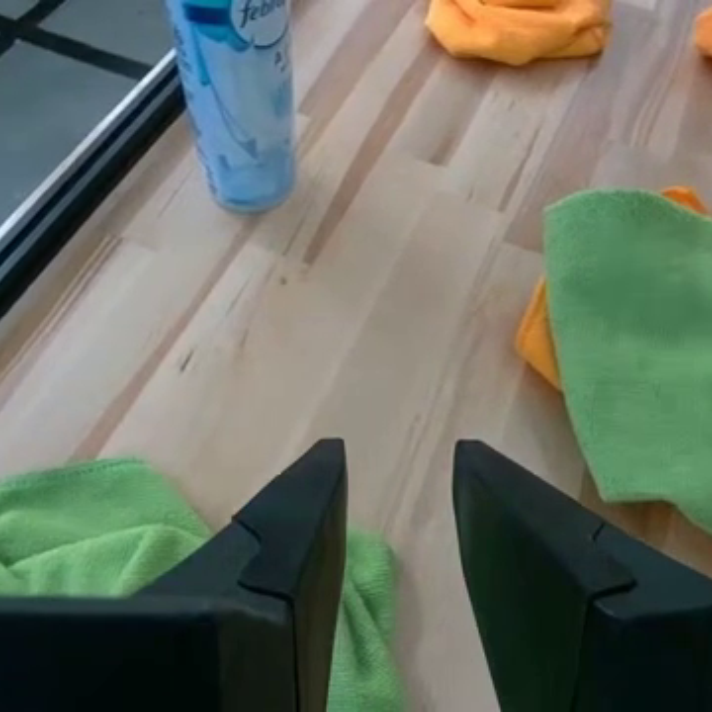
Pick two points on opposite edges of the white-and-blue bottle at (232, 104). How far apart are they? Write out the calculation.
Actual span ≈ 5.6 cm
Edges: (188, 107), (293, 102)
Span in pixels = √((293 − 188)² + (107 − 102)²) = 105 px
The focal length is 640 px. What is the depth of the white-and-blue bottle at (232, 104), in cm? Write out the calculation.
Distance from the camera = focal length × actual span / span in pixels = 640 × 5.6 / 105 = 34.1 cm
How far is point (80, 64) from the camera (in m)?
1.802
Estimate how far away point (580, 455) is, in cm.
32.3
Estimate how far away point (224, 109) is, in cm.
33.3
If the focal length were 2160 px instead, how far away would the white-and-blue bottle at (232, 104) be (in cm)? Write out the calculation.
Distance from the camera = focal length × actual span / span in pixels = 2160 × 5.6 / 105 = 115.2 cm
